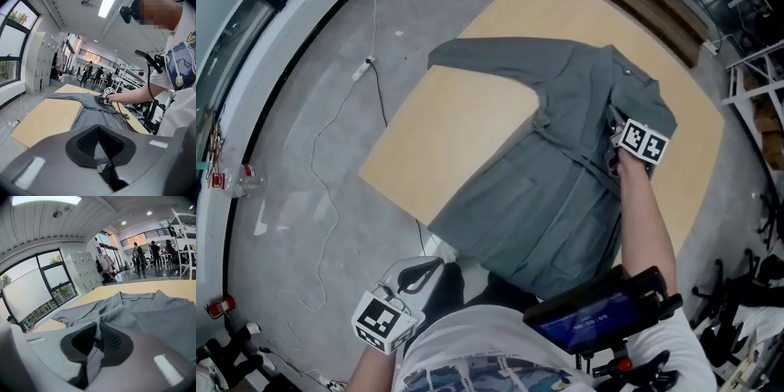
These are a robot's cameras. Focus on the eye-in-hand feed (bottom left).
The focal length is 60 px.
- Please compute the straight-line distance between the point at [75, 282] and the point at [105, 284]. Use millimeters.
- Around 1423 mm.
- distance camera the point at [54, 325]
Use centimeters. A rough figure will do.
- Around 27 cm.
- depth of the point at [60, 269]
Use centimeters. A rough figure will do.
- Around 196 cm.
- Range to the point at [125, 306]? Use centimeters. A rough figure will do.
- Around 22 cm.
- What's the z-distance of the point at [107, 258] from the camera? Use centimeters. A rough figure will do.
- Around 281 cm.
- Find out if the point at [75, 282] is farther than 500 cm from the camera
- No.
